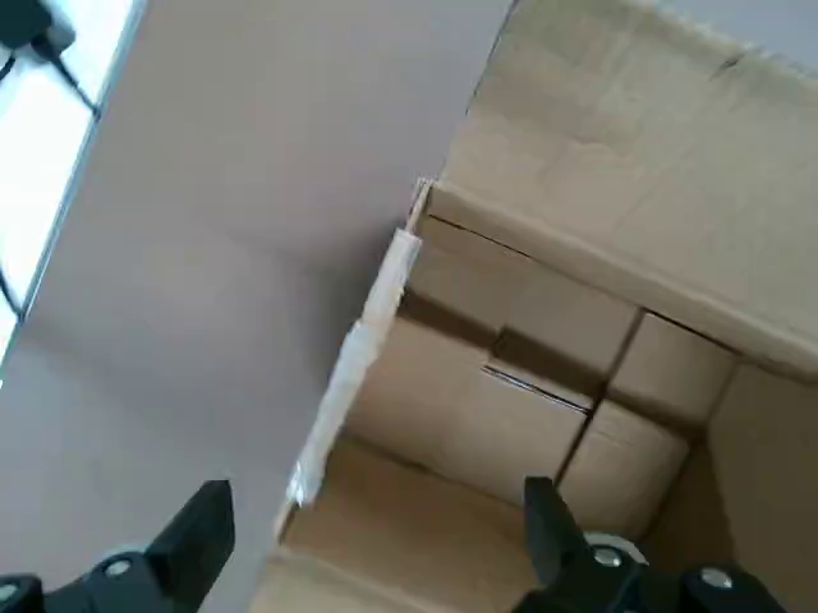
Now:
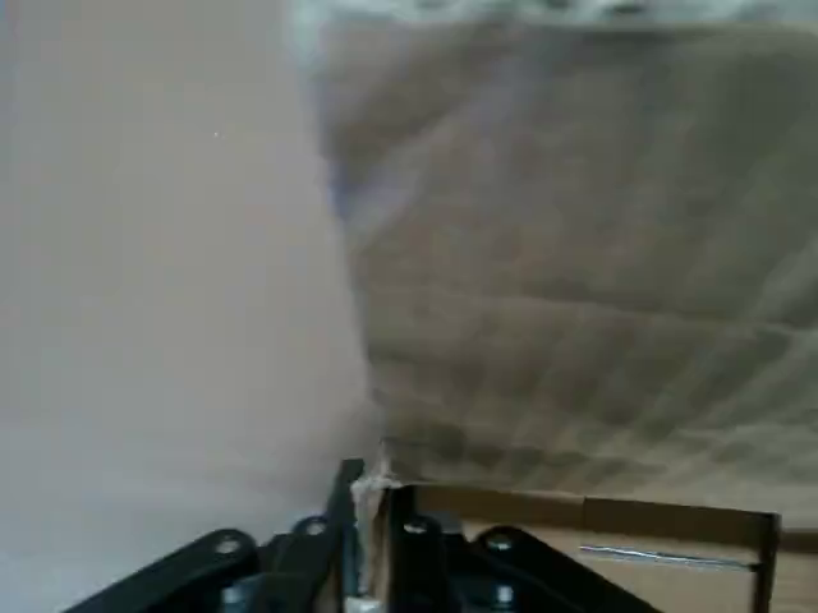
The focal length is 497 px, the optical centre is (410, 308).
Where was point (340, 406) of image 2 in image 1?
[362, 217]
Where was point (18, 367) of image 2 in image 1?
[133, 106]
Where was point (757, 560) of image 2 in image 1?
[590, 406]
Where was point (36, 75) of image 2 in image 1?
out of view
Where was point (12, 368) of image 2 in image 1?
[128, 105]
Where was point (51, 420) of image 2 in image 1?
[145, 155]
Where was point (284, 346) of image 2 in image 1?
[337, 162]
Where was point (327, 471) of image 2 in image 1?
[336, 259]
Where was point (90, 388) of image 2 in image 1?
[183, 141]
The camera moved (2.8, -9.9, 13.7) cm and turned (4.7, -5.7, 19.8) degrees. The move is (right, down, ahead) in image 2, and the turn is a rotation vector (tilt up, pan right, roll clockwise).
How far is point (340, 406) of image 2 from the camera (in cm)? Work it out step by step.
In image 1: (362, 217)
Lens distortion: small
With the camera's turn undone = (362, 217) rotated by (-4.7, 5.7, -19.8) degrees = (390, 271)
Shift in y = 271 − 406 = -135 px
Pixels from centre = 271 − 308 = -37 px
Depth = (focal length × move down − pixels from centre × move ahead) ÷ shift = (497 × (-9.9) − (-37) × 13.7) ÷ (-135) = (-4920.3 − (-506.9)) ÷ (-135) = -4413.4 ÷ (-135) = 32.7 cm
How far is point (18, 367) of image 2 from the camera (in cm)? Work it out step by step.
In image 1: (133, 106)
Lens distortion: small
With the camera's turn undone = (133, 106) rotated by (-4.7, 5.7, -19.8) degrees = (158, 249)
Shift in x = 158 − 18 = 140 px
Pixels from centre = 158 − 410 = -252 px
Depth = (focal length × move right − pixels from centre × move ahead) ÷ shift = (497 × 2.8 − (-252) × 13.7) ÷ 140 = (1391.6 − (-3452.4)) ÷ 140 = 4844 ÷ 140 = 34.6 cm
